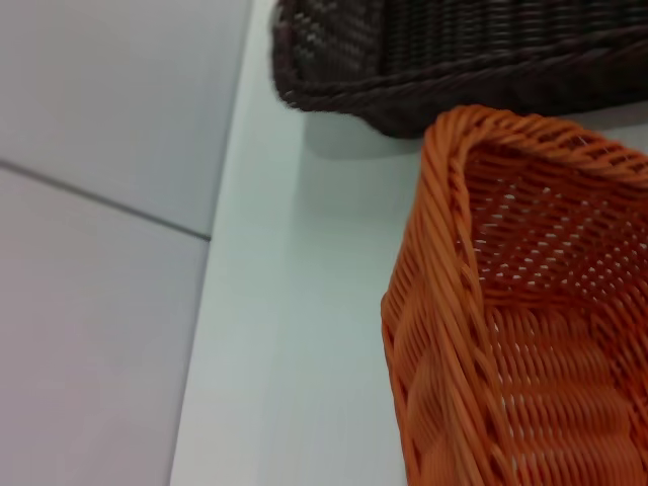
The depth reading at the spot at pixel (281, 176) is 50.6 centimeters.
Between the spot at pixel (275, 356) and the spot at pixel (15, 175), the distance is 22.0 centimeters.
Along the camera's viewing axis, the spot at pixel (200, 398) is 49.5 centimeters out.
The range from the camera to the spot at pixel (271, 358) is 46.4 centimeters.
